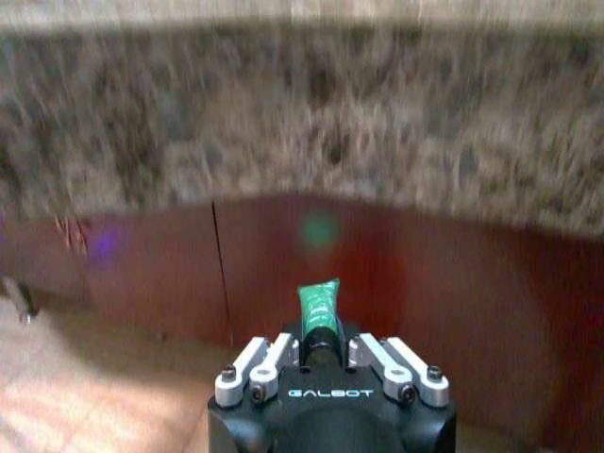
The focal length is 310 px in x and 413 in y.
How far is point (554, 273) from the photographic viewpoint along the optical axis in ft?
1.500

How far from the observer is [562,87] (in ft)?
1.112

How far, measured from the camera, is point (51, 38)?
1.212 ft

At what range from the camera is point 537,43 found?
32.9cm

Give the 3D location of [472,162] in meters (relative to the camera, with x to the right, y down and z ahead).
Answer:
(0.218, -0.069, 0.399)

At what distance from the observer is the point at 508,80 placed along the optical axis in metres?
0.351

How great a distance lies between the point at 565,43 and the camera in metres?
0.324

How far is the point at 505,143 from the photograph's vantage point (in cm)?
37.9

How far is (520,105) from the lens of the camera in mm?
358

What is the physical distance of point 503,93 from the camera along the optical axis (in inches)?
14.11
